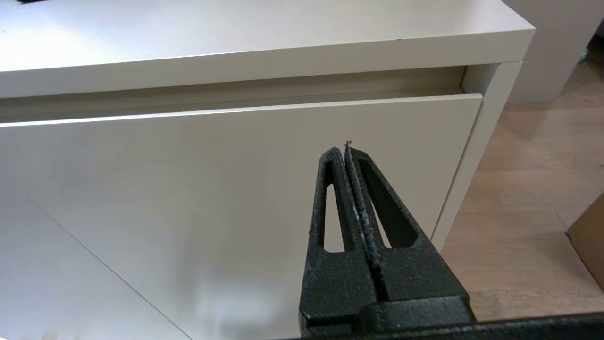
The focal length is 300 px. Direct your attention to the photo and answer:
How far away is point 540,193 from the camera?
1.056 meters

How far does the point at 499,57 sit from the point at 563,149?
1.305 meters

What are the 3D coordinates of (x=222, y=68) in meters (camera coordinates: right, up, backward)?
(-0.056, 0.072, -0.209)

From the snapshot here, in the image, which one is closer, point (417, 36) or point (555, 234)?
point (417, 36)

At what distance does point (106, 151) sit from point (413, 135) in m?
0.250

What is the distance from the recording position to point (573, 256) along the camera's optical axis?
895 mm

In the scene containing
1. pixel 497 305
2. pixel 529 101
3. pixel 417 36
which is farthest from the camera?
pixel 529 101

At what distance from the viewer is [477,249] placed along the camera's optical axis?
92.0 centimetres

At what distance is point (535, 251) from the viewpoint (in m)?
0.918

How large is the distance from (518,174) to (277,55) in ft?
4.029

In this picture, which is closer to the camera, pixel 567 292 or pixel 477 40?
pixel 477 40

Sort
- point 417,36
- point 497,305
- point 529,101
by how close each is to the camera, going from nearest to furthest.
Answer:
point 417,36, point 497,305, point 529,101

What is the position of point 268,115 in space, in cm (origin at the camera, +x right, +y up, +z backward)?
(-2.6, 4.3, -22.9)

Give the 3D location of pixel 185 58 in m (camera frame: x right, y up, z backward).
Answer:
(-0.080, 0.078, -0.204)

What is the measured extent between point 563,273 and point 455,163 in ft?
2.982

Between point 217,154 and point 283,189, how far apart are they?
0.068 m

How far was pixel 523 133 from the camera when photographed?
1.237 meters

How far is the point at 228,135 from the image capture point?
0.239 metres

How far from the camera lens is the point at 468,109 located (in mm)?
229

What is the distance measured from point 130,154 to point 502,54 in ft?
0.954

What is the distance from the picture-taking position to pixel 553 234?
0.946m

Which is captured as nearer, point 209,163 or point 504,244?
point 209,163

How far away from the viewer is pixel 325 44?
201 mm
